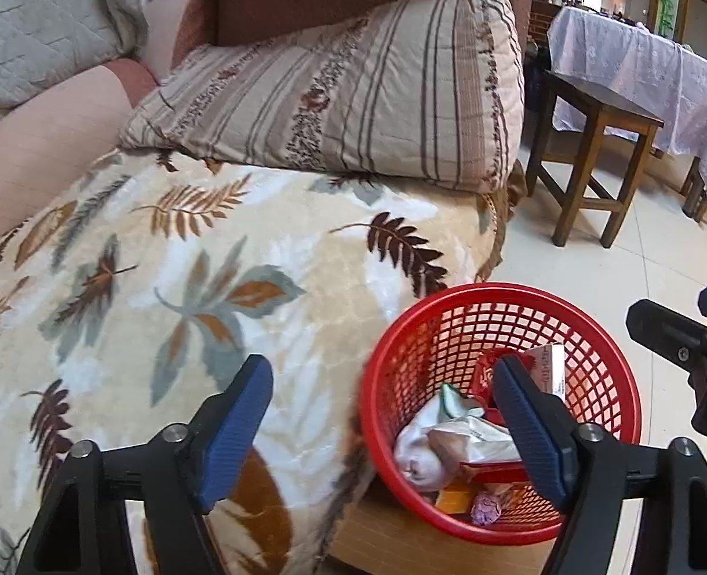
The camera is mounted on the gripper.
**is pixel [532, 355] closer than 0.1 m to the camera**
No

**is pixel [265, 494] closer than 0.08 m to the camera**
No

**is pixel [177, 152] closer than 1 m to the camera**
Yes

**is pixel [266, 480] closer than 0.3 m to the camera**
Yes

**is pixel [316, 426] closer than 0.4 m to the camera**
Yes

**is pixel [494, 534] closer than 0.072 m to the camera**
No

